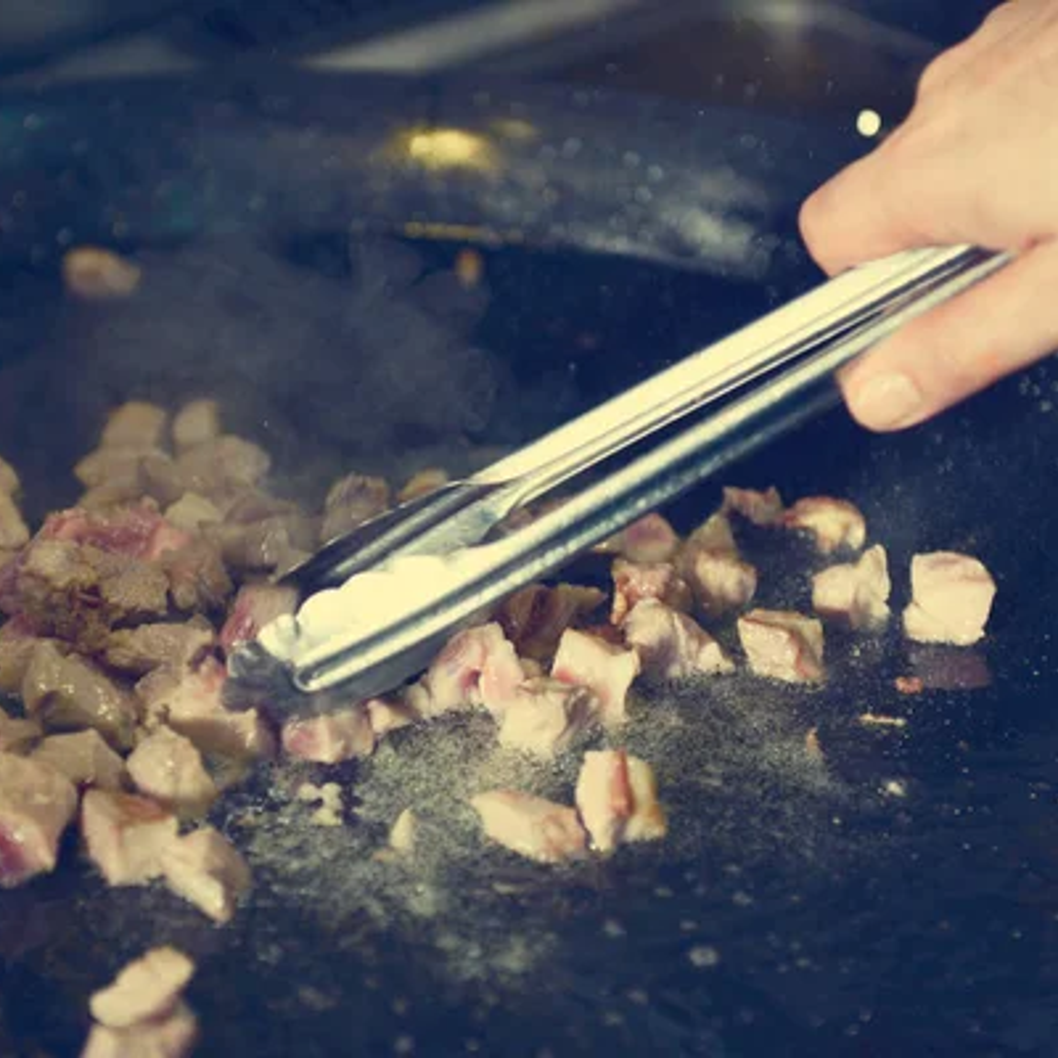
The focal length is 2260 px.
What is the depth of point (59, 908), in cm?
45.4
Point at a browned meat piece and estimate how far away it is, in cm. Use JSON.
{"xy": [9, 821], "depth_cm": 45.3}
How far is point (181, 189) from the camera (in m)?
0.64
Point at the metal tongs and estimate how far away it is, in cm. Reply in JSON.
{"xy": [673, 464], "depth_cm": 48.9}
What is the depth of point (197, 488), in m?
0.57
